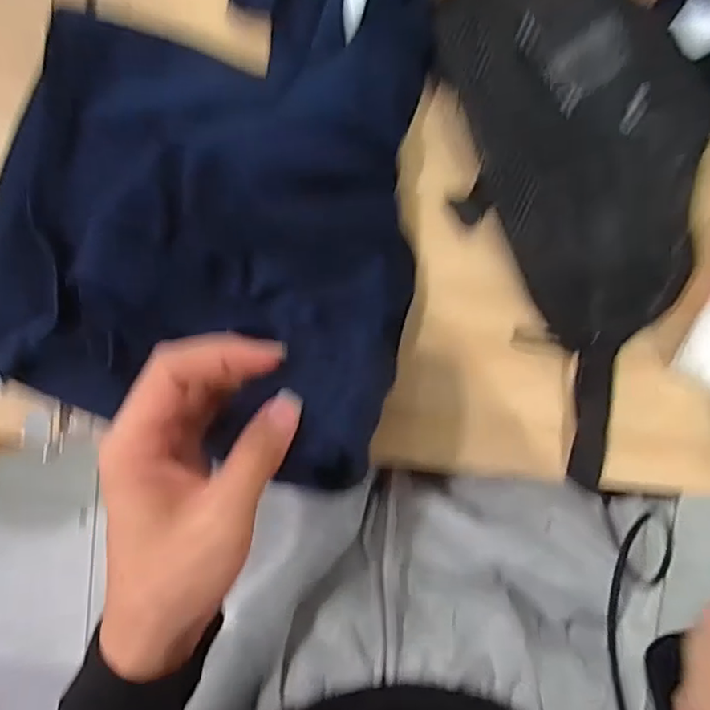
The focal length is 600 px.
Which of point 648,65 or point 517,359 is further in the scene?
point 517,359

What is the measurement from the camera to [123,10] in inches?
17.35

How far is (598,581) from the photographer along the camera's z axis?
472 mm

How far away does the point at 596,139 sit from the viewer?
39.1 cm

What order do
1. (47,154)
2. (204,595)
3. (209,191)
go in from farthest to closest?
(47,154), (209,191), (204,595)

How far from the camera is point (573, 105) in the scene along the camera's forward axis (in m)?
0.399

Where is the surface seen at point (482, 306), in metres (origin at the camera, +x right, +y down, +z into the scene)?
(0.092, -0.035, 0.458)

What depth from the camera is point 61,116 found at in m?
0.427

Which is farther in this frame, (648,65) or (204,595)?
(648,65)

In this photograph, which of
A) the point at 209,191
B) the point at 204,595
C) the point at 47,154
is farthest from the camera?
the point at 47,154

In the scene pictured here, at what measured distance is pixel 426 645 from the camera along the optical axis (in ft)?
1.321

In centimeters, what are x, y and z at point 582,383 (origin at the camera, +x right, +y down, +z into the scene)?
(16.1, 2.1, 44.8)

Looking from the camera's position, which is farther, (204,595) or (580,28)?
(580,28)

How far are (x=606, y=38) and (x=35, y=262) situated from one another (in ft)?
1.351

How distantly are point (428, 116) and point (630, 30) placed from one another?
0.436ft

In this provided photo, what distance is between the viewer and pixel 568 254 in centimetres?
40.7

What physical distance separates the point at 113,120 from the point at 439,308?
27.3 centimetres

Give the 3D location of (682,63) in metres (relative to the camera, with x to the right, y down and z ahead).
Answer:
(0.198, -0.178, 0.397)

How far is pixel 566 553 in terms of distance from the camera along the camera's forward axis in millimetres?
485

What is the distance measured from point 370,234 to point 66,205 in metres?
0.215

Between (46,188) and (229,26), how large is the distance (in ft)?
0.581

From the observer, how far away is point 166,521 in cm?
25.7

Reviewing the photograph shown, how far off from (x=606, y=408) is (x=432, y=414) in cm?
12.2
